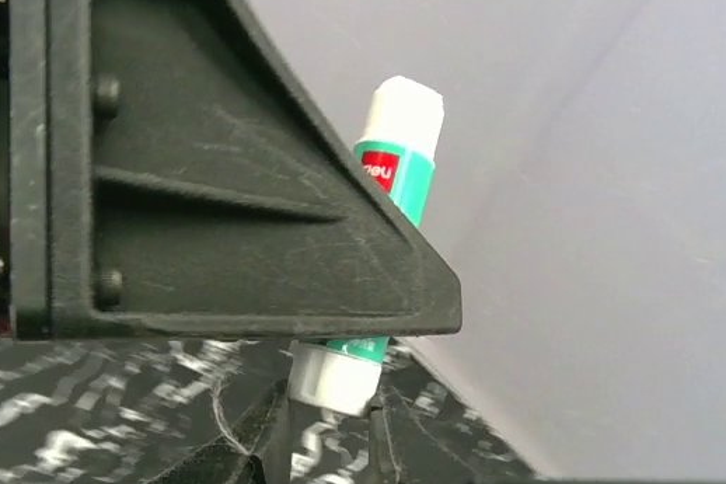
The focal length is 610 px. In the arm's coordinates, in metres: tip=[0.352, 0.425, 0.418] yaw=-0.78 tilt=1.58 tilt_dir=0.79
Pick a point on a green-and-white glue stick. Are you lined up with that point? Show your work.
Green-and-white glue stick: at (337, 364)
Spot straight below the gripper: (329, 396)
Offset right in the picture ≈ -0.005 m
Offset up in the picture ≈ -0.008 m (as if seen from straight overhead; perspective puts the point's pixel above the landing spot)
Picture right, in the arm's axes = (cos(yaw), sin(yaw)) = (cos(-0.78), sin(-0.78)) = (0.711, -0.703)
Picture up, in the arm's axes = (-sin(yaw), cos(yaw)) = (0.703, 0.711)
Move = offset right * picture right + offset up * picture up = -0.005 * (0.711, -0.703) + (-0.008) * (0.703, 0.711) = (-0.009, -0.002) m
Goal = tip + move = (0.352, 0.425) + (-0.009, -0.002) = (0.343, 0.423) m
Length of the move = sqrt((-0.009)^2 + (-0.002)^2) = 0.009 m
Lined up (within 0.02 m)? 0.009 < 0.02, so yes
